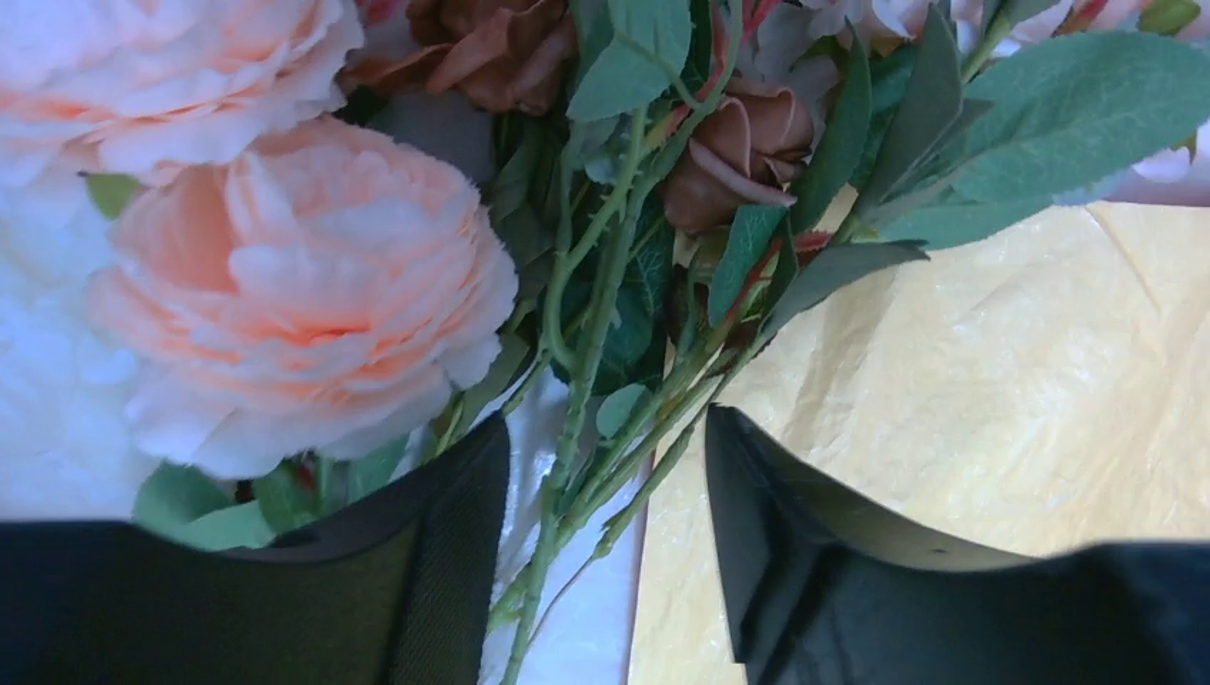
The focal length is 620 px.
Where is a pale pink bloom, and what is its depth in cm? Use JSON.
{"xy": [308, 288], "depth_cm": 9.7}
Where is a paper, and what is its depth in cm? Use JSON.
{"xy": [985, 386], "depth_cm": 20.1}
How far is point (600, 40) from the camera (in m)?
0.112
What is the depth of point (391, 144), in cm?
11.0
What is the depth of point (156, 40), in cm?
9.0
